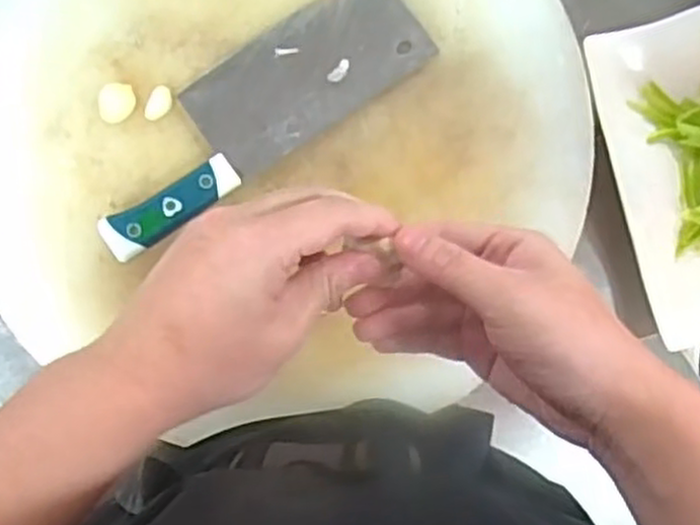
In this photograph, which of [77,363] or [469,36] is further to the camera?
[469,36]

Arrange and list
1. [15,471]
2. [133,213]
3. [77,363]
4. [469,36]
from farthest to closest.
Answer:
1. [469,36]
2. [133,213]
3. [77,363]
4. [15,471]

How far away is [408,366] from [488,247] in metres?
0.204

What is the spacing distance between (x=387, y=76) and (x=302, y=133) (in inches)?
3.01

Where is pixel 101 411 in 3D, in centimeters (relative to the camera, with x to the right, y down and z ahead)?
(-10.1, 6.1, 31.1)

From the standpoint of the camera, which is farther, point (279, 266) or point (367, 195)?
point (367, 195)

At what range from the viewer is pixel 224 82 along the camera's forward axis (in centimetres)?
56.7

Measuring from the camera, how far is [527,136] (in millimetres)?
591

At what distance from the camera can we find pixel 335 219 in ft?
1.131

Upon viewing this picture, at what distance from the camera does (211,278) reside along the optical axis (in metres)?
0.319

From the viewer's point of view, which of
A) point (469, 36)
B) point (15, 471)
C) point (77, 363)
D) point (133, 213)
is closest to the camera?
point (15, 471)

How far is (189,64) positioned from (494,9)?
230 mm

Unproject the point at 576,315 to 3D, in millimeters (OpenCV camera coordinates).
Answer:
(99, 23, 346)

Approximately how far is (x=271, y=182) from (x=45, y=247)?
0.546 feet

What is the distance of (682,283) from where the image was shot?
1.977 ft

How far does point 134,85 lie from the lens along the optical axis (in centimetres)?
56.4

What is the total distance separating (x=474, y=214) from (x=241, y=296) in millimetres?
300

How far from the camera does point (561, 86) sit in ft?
1.961

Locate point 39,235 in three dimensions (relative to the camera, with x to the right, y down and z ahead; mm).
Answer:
(-219, -19, 542)

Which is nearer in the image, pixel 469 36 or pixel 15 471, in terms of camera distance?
pixel 15 471

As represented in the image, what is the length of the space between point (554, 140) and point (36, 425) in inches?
16.86

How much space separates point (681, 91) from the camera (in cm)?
63.3

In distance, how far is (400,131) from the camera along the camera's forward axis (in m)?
0.582
